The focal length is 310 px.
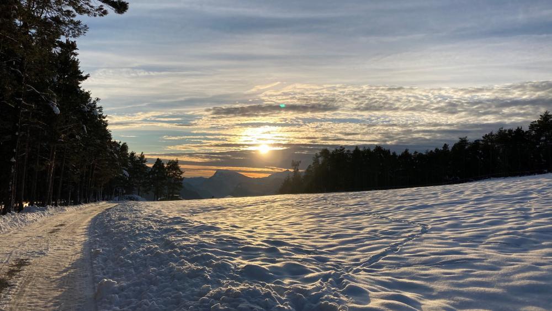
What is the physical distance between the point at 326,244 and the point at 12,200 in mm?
25721

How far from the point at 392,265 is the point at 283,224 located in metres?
7.43

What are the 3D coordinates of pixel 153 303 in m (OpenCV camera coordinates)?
(-2.27, 2.74, 5.68)

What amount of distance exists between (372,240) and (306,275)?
12.7ft

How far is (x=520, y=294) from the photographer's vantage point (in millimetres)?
5160

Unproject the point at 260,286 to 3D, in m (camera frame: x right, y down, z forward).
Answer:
(-0.31, 2.59, 6.04)

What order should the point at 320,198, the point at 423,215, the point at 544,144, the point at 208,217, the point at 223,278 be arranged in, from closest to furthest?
the point at 223,278 < the point at 423,215 < the point at 208,217 < the point at 320,198 < the point at 544,144

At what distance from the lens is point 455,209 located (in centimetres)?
1395

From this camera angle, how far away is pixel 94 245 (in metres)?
11.5

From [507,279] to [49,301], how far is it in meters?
8.75

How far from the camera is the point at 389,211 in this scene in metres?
15.6

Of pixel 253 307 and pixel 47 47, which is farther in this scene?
pixel 47 47

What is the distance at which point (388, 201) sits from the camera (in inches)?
789

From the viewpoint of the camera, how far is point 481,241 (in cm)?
828

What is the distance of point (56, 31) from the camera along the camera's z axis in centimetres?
1357

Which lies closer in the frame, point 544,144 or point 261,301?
point 261,301

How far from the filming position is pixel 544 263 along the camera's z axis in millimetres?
6285

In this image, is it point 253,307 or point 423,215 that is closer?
point 253,307

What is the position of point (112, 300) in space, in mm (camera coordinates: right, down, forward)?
(-3171, 2822, 5953)

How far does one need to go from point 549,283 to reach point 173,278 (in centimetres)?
737

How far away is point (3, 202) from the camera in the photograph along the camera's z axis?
1160 inches

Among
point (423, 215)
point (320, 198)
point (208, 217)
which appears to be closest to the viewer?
point (423, 215)

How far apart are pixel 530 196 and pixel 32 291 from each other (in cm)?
1926
